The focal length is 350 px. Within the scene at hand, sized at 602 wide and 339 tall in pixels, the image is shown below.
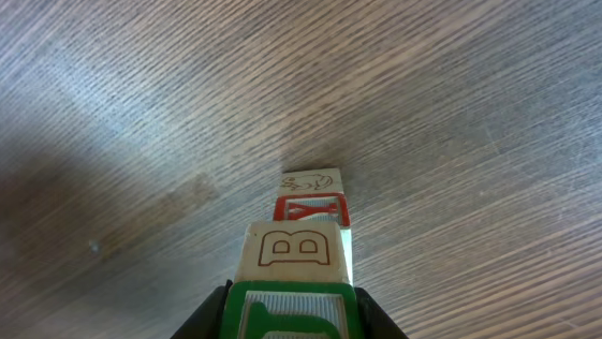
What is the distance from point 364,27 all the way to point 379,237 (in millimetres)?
110

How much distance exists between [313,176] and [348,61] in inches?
2.21

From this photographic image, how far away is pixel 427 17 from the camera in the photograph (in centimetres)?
15.3

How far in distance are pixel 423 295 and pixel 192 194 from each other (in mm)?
149

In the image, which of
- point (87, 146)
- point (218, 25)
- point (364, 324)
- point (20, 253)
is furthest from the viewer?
point (20, 253)

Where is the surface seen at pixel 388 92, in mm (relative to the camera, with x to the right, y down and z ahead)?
(41, -36, 165)

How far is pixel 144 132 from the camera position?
17.6cm

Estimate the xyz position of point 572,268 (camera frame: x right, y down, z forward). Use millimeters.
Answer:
(156, 57, 201)

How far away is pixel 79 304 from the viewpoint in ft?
0.730

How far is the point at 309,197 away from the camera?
0.152m

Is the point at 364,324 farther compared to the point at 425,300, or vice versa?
the point at 425,300

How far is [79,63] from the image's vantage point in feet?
0.536

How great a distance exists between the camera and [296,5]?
0.499ft

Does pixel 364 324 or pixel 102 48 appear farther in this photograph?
pixel 102 48

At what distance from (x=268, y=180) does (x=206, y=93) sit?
54 mm

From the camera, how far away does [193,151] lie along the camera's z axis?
0.589ft

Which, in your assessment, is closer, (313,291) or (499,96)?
(313,291)

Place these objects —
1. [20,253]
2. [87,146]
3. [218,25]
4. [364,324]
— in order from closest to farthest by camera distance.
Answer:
[364,324]
[218,25]
[87,146]
[20,253]

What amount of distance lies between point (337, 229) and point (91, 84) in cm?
14.4

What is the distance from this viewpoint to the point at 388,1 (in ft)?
0.494

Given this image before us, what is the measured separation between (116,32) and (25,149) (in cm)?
8.5

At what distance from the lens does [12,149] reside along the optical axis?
0.596 ft

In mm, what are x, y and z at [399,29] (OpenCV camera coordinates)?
(43, -62, 155)
